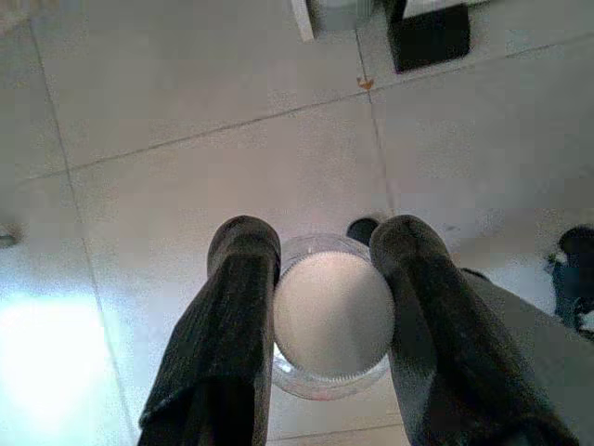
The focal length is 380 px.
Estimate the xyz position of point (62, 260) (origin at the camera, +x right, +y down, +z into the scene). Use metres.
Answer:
(-0.457, 0.072, 0.721)

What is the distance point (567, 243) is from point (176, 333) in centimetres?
67.8

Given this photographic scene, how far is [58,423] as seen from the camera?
0.754 meters

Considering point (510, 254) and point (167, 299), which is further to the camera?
point (167, 299)

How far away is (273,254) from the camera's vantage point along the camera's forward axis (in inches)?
3.34

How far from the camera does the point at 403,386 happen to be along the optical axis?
0.242 ft

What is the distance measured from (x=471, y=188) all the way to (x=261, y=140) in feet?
1.146

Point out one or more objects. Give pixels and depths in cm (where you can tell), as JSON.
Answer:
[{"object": "tiled floor", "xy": [187, 139], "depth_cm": 65.9}, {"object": "small clear jar", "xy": [333, 321]}]

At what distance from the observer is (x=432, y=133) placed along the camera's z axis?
1.957ft

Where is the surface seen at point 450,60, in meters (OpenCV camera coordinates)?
(0.233, -0.251, 0.581)

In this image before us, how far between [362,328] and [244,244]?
3.1cm

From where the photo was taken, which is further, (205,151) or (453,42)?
(205,151)

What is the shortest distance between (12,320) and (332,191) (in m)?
0.690

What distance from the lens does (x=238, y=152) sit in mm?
646

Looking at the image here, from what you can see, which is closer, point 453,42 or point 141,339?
point 453,42

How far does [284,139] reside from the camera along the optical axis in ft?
2.072

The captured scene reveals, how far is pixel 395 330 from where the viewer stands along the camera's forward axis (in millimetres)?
79

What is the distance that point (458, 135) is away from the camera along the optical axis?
592mm
